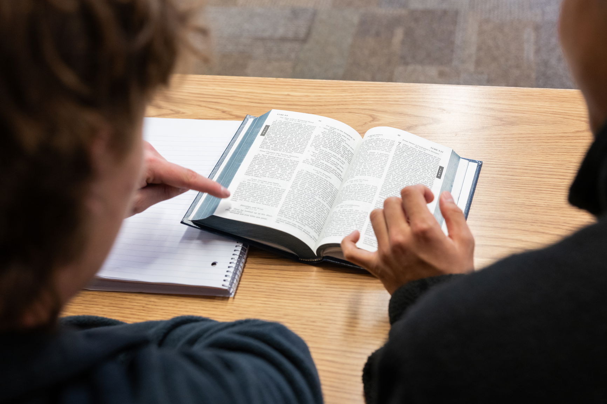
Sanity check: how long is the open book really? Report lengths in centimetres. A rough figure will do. Around 33 centimeters
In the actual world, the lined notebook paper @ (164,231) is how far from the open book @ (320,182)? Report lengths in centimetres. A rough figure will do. Around 19 centimeters
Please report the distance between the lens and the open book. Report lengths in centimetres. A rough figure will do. Around 77 centimeters
